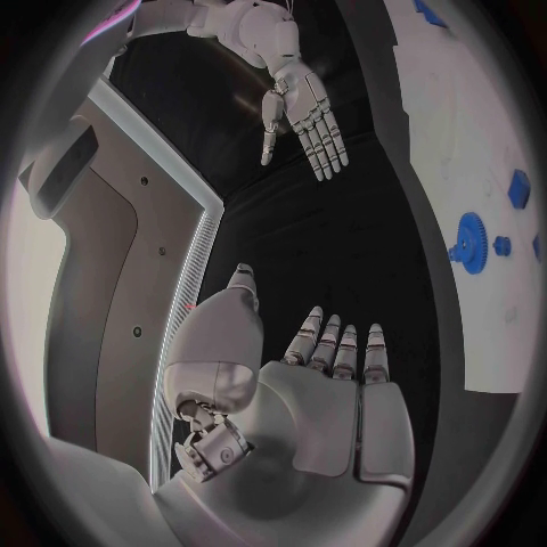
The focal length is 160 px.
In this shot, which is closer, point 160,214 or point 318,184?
point 318,184

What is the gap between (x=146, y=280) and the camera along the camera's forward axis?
103.6cm

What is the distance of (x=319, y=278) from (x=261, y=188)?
37.23 inches

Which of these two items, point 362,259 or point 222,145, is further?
point 222,145

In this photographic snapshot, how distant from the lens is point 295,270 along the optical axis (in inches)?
29.89

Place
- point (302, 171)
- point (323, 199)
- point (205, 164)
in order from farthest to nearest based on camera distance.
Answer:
point (205, 164), point (302, 171), point (323, 199)

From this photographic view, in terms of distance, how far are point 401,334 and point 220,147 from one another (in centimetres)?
160.4

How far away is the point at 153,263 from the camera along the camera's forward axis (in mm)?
1086

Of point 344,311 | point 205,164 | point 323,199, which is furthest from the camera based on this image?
point 205,164

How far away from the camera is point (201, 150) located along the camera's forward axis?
1.179 m

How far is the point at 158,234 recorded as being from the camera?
1111mm

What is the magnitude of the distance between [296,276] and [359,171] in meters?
0.607

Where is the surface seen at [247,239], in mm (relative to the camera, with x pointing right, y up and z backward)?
(-195, 203, -1126)

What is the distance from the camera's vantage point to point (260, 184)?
134.1cm

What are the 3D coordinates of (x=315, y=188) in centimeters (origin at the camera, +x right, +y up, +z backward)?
(26.0, 42.9, -88.2)

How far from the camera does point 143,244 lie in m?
0.981

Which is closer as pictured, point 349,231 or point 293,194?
point 349,231

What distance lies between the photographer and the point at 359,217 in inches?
24.95

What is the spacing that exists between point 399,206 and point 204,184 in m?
1.676

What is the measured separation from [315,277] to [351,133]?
3.082 ft

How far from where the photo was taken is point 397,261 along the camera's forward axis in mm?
469

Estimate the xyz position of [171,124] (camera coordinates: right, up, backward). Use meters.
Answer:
(-0.915, 1.068, -0.931)

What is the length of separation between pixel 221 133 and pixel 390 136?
1261 mm
